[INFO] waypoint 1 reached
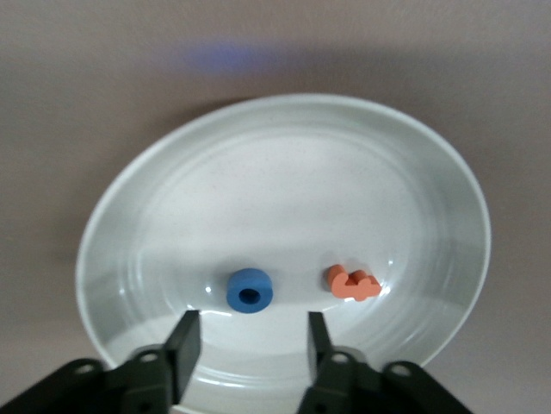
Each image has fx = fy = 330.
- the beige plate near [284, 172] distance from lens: 15.6 cm
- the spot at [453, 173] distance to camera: 14.5 cm
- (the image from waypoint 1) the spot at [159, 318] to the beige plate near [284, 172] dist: 10.6 cm
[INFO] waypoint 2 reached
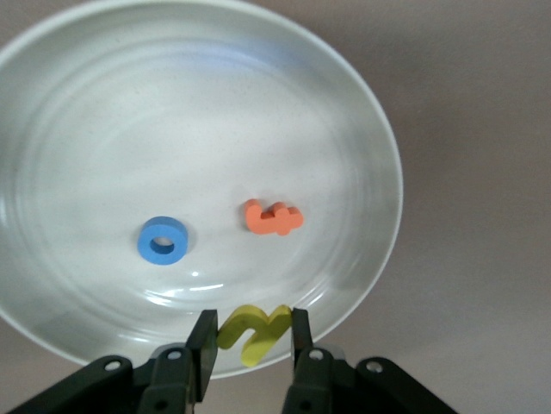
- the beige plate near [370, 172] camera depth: 16.5 cm
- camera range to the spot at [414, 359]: 27.5 cm
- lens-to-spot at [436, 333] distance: 26.3 cm
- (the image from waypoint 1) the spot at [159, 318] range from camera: 18.3 cm
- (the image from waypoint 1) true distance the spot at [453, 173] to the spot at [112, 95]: 14.8 cm
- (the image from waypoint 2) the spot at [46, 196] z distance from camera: 15.2 cm
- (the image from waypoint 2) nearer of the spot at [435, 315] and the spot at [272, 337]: the spot at [272, 337]
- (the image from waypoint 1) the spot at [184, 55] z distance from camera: 13.0 cm
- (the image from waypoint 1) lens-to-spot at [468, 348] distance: 23.8 cm
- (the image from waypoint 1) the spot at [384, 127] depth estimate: 13.8 cm
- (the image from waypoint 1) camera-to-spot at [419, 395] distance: 9.5 cm
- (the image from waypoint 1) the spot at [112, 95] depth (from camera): 13.4 cm
